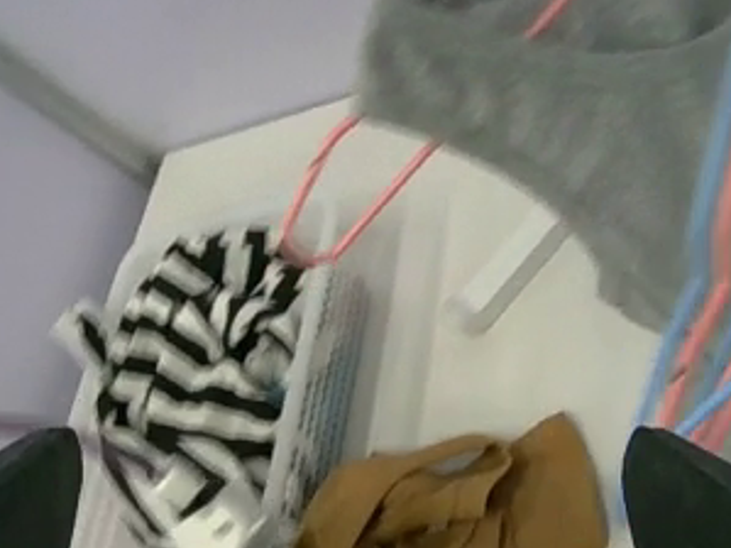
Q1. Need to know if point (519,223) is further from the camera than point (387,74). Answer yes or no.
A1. Yes.

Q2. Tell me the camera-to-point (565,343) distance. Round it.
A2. 69 cm.

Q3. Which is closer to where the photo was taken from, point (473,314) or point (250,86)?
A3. Point (473,314).

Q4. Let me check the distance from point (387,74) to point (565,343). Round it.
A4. 37 cm.

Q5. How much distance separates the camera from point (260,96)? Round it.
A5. 104 cm.

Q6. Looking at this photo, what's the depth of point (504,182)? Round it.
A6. 81 cm.

